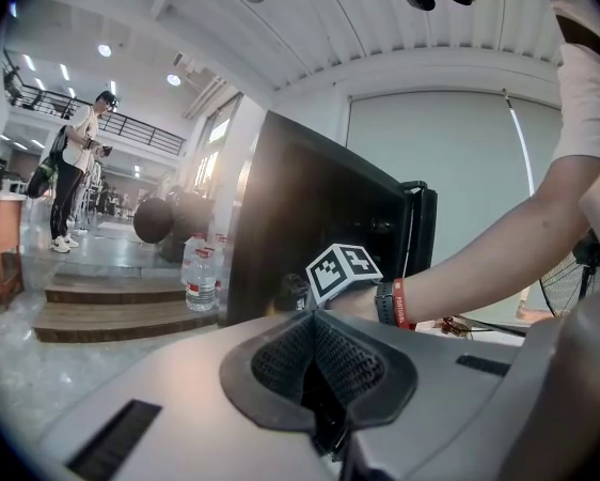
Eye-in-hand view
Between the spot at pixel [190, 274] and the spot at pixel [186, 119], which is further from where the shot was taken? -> the spot at pixel [186, 119]
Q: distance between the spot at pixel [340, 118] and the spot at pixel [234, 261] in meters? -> around 1.96 meters
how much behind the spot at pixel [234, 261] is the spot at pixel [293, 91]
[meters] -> around 1.67 meters
